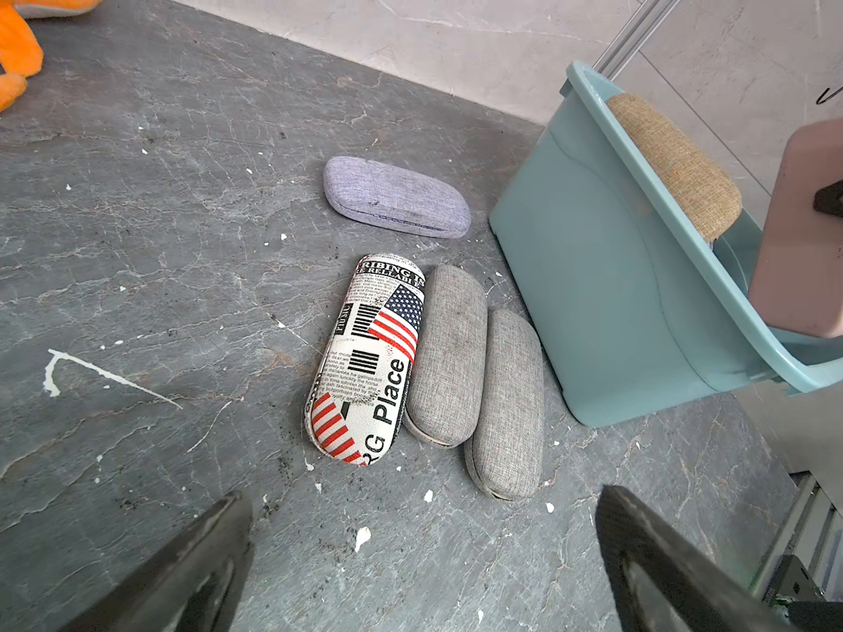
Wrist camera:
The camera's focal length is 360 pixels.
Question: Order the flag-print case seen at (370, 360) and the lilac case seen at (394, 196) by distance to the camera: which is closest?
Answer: flag-print case

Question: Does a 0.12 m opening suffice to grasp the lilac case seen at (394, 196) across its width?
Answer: Yes.

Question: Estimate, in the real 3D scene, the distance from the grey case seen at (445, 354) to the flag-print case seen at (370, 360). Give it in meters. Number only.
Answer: 0.061

